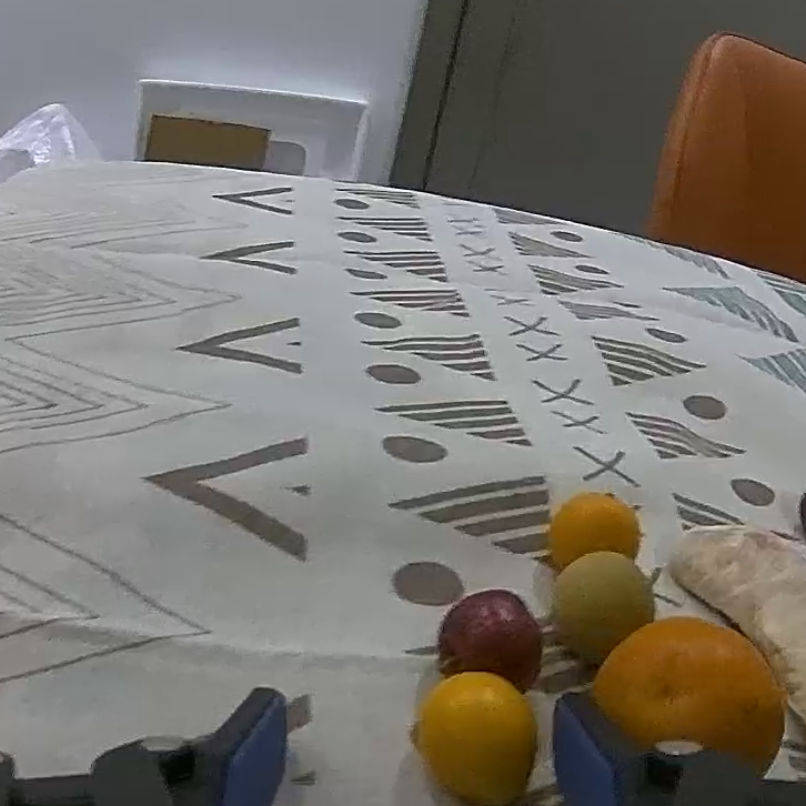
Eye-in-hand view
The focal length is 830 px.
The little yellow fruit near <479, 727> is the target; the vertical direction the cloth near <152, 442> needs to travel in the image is down.
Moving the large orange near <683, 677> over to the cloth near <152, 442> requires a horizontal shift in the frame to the left.
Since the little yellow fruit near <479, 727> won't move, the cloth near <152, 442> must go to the right in the image to meet it.
